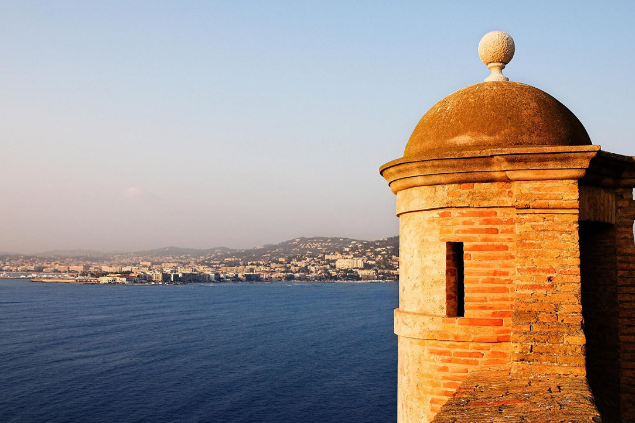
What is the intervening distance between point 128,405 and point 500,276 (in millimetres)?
40013

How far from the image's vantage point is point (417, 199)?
16.9 ft

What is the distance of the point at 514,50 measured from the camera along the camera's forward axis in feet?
18.4

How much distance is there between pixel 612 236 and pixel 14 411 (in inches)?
1654

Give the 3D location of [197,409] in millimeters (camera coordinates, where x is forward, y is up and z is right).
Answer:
(38543, -13887, -8394)

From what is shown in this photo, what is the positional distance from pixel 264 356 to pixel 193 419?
63.3ft

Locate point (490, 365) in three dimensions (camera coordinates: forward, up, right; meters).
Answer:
(4.65, -1.31, 1.47)

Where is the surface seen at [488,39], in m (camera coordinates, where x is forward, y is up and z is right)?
(5.59, 1.78, 1.76)

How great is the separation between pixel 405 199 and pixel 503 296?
4.31 feet

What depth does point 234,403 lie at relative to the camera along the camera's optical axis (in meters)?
39.5

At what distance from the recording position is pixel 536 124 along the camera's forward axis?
198 inches

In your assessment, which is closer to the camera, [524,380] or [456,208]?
[524,380]

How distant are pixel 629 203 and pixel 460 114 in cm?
197

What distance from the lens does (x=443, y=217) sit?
16.3 feet

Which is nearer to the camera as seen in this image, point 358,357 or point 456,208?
point 456,208

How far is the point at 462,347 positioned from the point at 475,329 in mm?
215

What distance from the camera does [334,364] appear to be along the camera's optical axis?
5031 centimetres

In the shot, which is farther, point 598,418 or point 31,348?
point 31,348

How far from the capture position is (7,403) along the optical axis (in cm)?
3901

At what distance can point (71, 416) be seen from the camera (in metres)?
37.0

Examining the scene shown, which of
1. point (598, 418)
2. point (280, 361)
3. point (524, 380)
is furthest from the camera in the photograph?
point (280, 361)

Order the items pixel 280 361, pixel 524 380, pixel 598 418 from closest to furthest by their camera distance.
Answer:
pixel 598 418
pixel 524 380
pixel 280 361

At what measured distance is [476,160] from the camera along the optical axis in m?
4.68
